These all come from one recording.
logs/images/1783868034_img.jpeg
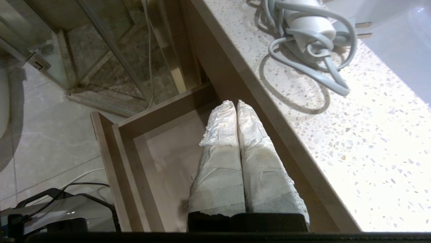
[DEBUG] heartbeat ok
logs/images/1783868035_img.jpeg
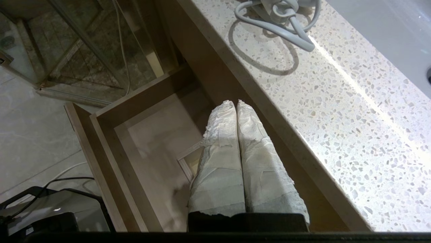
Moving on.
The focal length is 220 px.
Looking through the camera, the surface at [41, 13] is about 134.7 cm away.
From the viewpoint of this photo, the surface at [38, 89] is 116.5 cm away.
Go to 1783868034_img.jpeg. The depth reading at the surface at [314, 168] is 20.1 cm.
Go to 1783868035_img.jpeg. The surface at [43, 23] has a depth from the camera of 131.0 cm.
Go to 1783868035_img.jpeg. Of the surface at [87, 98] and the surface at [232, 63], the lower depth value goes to the surface at [232, 63].
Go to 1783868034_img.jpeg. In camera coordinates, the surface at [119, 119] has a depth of 118.2 cm.
